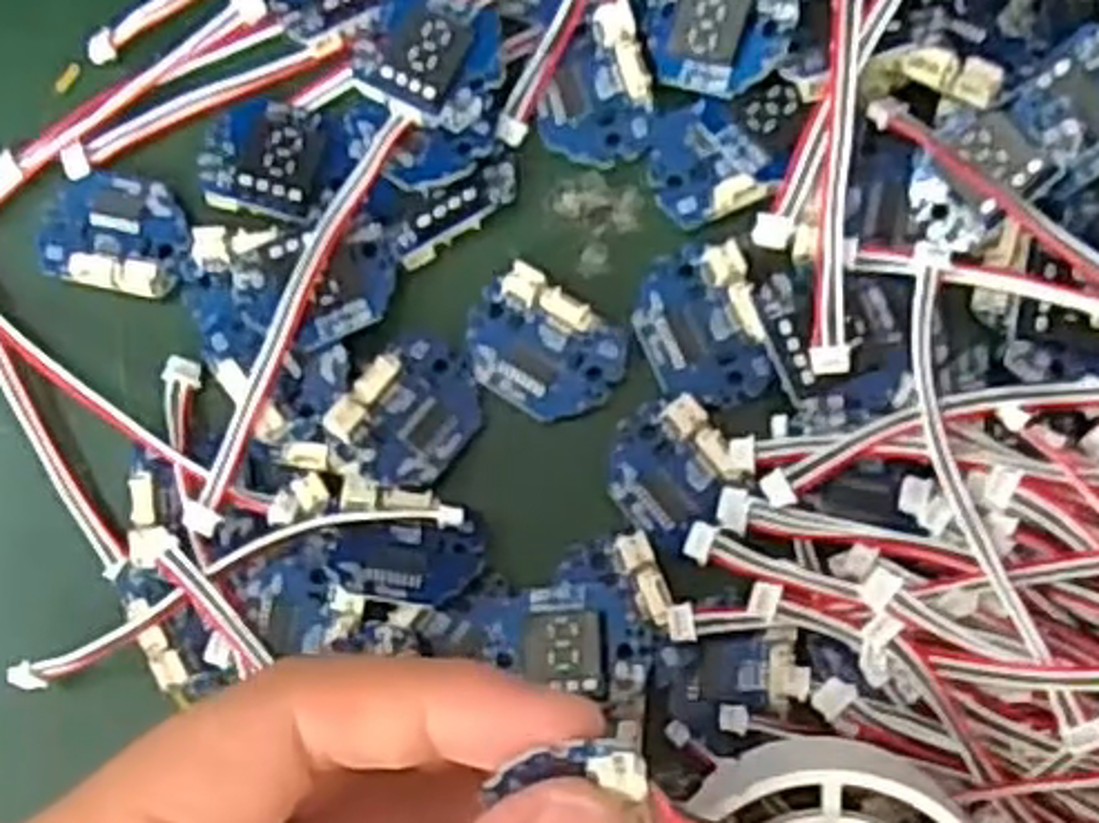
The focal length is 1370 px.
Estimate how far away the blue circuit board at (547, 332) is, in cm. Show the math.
Edge pixels: (476, 303), (611, 397)
Real size ≈ 3.0 cm
Apparent size = √((611 − 476)² + (397 − 303)²) = 165 px
Distance = focal length × real size / apparent size = 1370 × 3.0 / 165 = 24.9 cm
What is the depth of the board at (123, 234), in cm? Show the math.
Edge pixels: (37, 236), (192, 236)
Real size ≈ 3.0 cm
Apparent size = 192 − 37 = 155 px
Distance = focal length × real size / apparent size = 1370 × 3.0 / 155 = 26.5 cm
